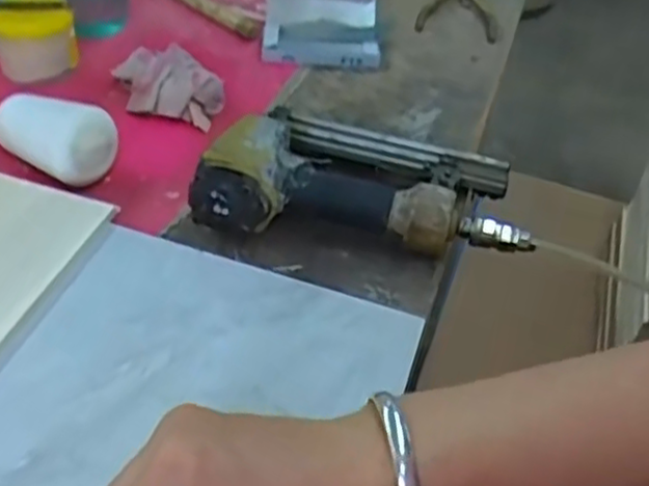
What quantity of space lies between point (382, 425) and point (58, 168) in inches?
15.11

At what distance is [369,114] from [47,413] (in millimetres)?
422

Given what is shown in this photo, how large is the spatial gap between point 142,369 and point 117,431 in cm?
4.5

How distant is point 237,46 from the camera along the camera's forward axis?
0.795 meters

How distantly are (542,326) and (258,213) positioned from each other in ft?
1.230

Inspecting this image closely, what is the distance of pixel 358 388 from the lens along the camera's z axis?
0.467 metres

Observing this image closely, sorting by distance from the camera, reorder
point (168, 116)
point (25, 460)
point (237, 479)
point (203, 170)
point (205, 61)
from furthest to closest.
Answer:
point (205, 61), point (168, 116), point (203, 170), point (25, 460), point (237, 479)

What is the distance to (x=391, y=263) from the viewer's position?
562 mm

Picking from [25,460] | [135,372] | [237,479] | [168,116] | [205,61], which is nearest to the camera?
[237,479]

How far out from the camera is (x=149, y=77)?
0.699 m

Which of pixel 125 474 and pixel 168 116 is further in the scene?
pixel 168 116

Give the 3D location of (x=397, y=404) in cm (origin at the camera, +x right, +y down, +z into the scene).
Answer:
(3.1, 7.0, 32.3)

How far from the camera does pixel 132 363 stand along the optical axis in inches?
18.39

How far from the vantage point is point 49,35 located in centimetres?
70.4

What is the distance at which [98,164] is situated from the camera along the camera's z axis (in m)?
0.596

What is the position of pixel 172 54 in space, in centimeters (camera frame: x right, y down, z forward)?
(-14.8, -18.4, 72.0)

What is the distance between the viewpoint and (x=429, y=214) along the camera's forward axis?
0.539m

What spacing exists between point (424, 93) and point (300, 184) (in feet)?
0.832

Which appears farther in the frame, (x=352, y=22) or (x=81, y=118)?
(x=352, y=22)

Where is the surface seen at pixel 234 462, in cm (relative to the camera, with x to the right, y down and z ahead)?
(-3.5, 8.4, 28.5)

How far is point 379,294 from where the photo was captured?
0.545 metres

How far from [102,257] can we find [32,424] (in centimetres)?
13.7

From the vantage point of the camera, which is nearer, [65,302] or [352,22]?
[65,302]
